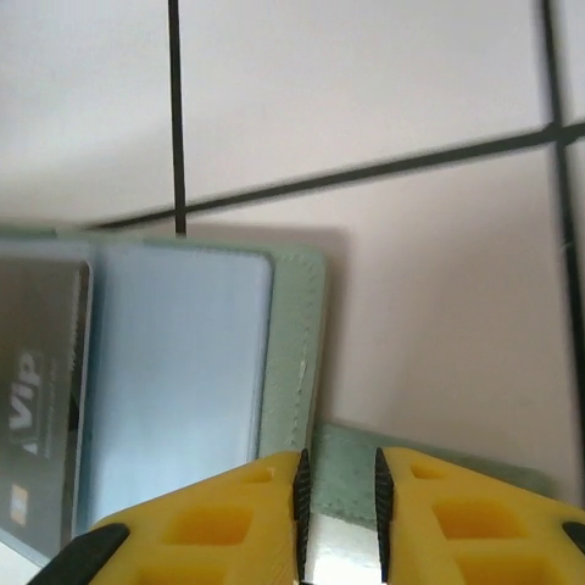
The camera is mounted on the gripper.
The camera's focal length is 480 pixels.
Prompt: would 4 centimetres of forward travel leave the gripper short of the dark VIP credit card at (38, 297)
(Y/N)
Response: Y

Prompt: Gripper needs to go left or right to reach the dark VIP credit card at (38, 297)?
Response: Going by the photo, left.

